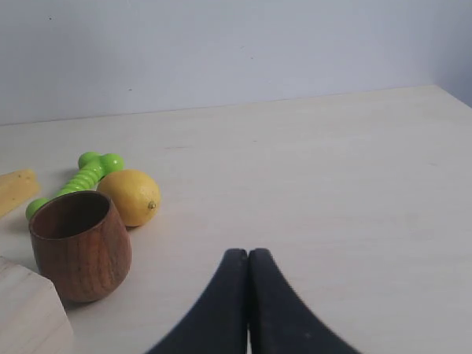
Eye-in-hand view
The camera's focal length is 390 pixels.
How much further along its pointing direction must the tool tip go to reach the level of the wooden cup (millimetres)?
153
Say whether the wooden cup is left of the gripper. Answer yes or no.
yes
